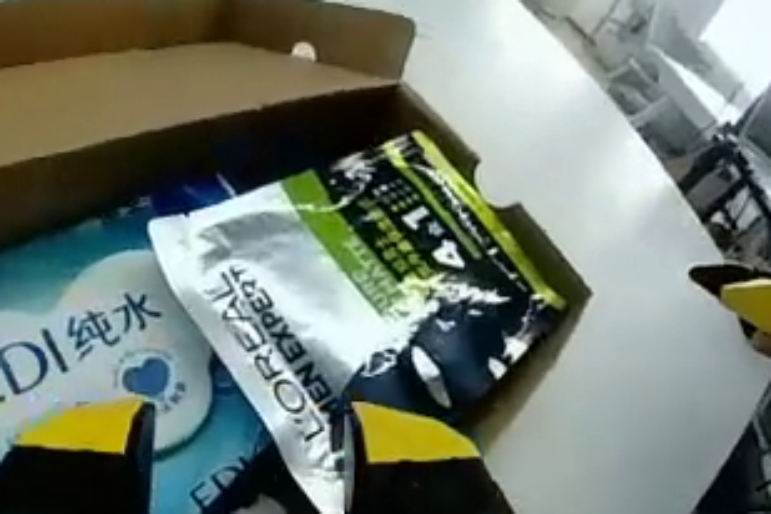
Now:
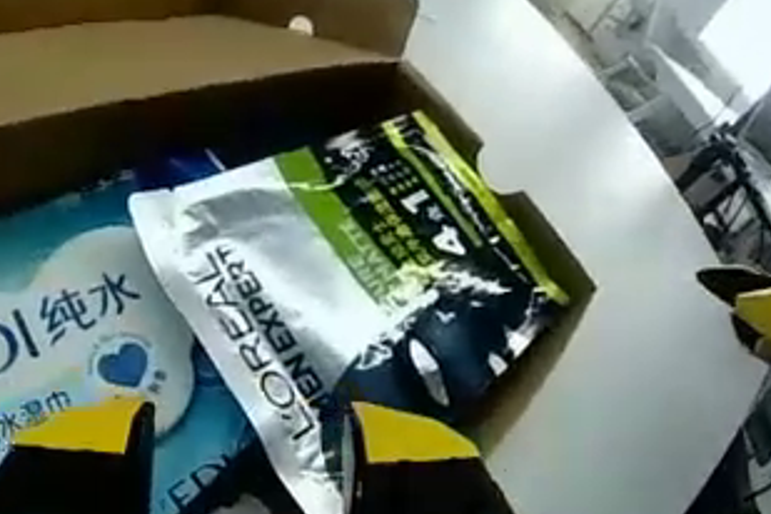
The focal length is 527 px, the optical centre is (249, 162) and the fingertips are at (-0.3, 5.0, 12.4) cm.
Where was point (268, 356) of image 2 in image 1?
[280, 366]
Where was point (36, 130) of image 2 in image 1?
[60, 162]
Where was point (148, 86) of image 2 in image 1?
[162, 117]
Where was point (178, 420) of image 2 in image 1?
[198, 427]
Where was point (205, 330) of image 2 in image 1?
[222, 343]
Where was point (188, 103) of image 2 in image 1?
[200, 132]
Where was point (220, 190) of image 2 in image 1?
[232, 214]
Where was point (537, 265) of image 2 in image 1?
[534, 274]
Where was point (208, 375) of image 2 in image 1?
[225, 385]
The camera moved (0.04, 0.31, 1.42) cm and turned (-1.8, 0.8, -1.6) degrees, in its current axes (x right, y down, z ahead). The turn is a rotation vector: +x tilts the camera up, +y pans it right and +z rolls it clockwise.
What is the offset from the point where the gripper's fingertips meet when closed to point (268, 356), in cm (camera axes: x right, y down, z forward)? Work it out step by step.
In image 1: (280, 366)
Lens distortion: small
With the camera's turn undone = (280, 366) rotated by (1.8, -0.8, 1.6) degrees = (267, 348)
Parallax in y = 348 − 356 = -8 px, too small to triangulate
Depth by eye ≈ 15.2 cm
Right of the camera ≈ 0.6 cm
Down from the camera ≈ 5.9 cm
Offset = (right, down, depth) − fingertips = (0.6, 5.9, 15.2) − (-0.3, 5.0, 12.4) = (0.9, 0.9, 2.8) cm
Between the fingers? no
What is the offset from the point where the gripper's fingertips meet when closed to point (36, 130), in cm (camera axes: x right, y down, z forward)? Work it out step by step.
In image 1: (60, 162)
Lens distortion: too large to triangulate
Depth by eye ≈ 15.3 cm
Right of the camera ≈ -6.6 cm
Down from the camera ≈ -1.0 cm
Offset = (right, down, depth) − fingertips = (-6.6, -1.0, 15.3) − (-0.3, 5.0, 12.4) = (-6.3, -6.0, 2.9) cm
Between the fingers? no
